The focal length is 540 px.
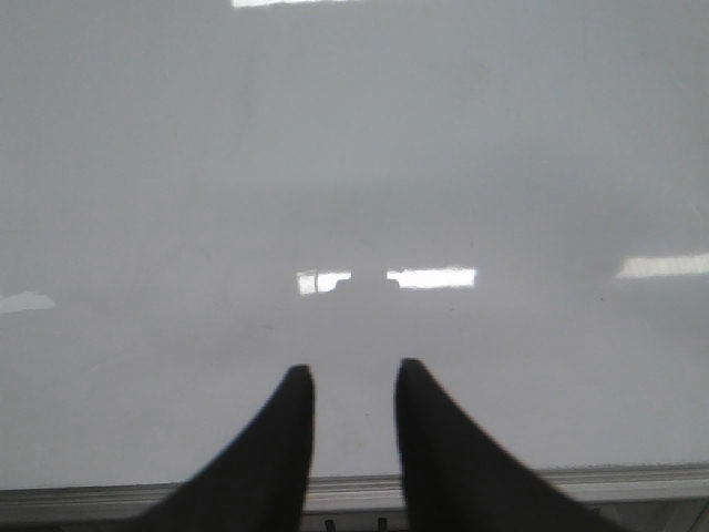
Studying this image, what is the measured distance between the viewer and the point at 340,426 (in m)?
0.311

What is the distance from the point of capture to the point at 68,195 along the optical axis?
304mm

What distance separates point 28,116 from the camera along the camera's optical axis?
0.302 m

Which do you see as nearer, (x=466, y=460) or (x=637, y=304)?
(x=466, y=460)

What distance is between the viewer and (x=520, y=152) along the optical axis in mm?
301

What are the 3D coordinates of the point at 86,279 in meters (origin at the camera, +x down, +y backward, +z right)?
(0.014, -0.306, -0.152)

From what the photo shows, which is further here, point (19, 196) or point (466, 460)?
point (19, 196)

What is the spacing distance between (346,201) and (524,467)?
23.7 centimetres

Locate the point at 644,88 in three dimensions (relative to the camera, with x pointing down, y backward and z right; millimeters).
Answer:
(-90, -298, 155)

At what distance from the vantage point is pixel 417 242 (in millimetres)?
305

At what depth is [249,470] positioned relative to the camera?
77 millimetres

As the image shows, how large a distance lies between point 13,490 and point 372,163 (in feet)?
0.909

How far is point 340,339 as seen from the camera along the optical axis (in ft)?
1.010

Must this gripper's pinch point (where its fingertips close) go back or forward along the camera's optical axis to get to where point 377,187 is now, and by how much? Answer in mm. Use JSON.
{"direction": "forward", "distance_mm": 186}

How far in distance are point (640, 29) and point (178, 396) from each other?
0.326m

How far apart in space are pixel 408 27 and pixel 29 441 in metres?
0.315

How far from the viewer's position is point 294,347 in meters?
0.308

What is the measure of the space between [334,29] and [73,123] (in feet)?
0.500

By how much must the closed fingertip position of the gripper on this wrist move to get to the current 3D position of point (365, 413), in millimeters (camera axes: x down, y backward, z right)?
(59, -193, 3)

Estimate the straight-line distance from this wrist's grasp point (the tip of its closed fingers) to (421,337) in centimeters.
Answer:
19.4

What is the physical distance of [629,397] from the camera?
307 mm

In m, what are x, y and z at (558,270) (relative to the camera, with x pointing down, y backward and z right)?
(0.009, -0.304, 0.112)

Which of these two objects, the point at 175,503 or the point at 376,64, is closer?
the point at 175,503

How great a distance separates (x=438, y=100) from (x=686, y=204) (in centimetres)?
14.8

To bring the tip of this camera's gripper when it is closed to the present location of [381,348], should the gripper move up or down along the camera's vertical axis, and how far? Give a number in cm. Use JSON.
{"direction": "down", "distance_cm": 2.2}
